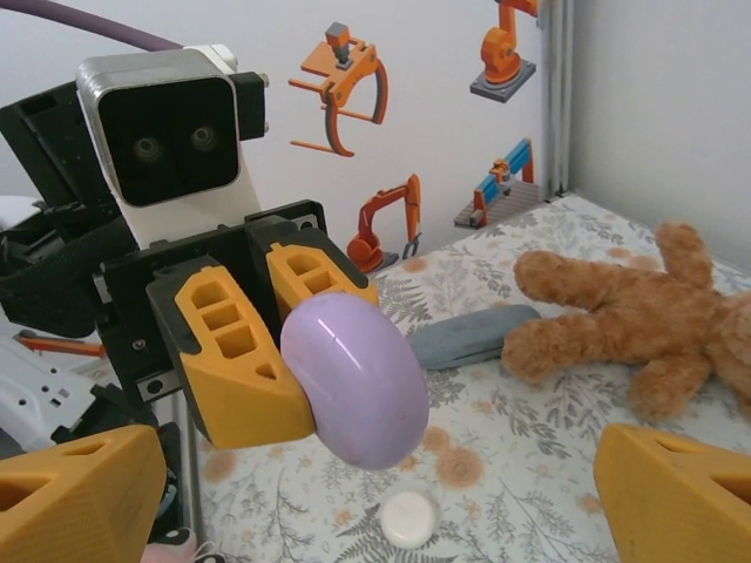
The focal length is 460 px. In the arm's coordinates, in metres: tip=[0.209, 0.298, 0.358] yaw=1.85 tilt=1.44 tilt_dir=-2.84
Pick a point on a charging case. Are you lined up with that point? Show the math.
Charging case: at (354, 381)
Spot straight below the gripper: below the image
Offset right in the image ≈ -0.005 m
Offset up in the image ≈ 0.017 m
Image right, in the arm's axes = (cos(yaw), sin(yaw)) = (cos(1.85), sin(1.85)) = (-0.276, 0.961)
Image up, in the arm's axes = (-sin(yaw), cos(yaw)) = (-0.961, -0.276)
Move = offset right × image right + offset up × image up = -0.005 × (-0.276, 0.961) + 0.017 × (-0.961, -0.276) = (-0.015, -0.009) m
Goal = tip + move = (0.209, 0.298) + (-0.015, -0.009) = (0.194, 0.289) m
Distance to move = √((-0.015)² + (-0.009)²) = 0.017 m
Lined up (within 0.02 m)? 0.017 < 0.02, so yes
